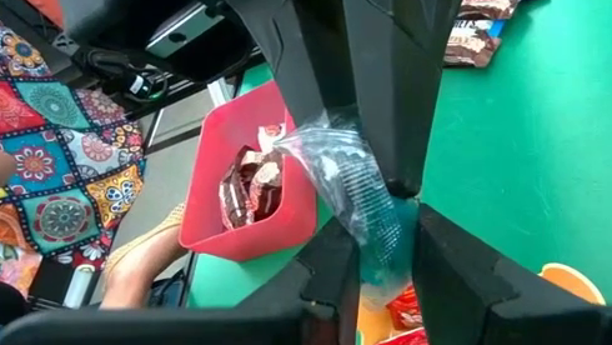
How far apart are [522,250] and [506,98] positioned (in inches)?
5.81

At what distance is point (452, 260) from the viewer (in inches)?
2.84

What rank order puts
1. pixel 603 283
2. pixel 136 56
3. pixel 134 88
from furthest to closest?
pixel 134 88 > pixel 603 283 > pixel 136 56

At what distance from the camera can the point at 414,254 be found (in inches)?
3.74

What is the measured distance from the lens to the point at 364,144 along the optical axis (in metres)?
0.085

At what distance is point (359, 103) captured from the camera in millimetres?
85

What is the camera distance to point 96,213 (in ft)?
7.751

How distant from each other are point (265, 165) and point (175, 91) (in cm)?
41.0

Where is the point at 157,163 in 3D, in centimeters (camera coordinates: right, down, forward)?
(-87.1, -5.8, 248.9)

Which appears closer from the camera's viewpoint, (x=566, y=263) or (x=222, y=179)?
(x=566, y=263)

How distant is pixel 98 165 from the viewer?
2.453m

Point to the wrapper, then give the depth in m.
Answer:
(367, 218), 0.085 m

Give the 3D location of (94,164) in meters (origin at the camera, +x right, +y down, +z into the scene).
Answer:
(-1.212, -0.049, 2.440)

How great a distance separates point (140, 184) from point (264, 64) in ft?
6.953

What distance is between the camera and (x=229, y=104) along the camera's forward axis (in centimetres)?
49.5

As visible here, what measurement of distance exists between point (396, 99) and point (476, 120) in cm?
31.7

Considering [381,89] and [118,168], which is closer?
[381,89]

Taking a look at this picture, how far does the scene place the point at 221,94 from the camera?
59.5cm
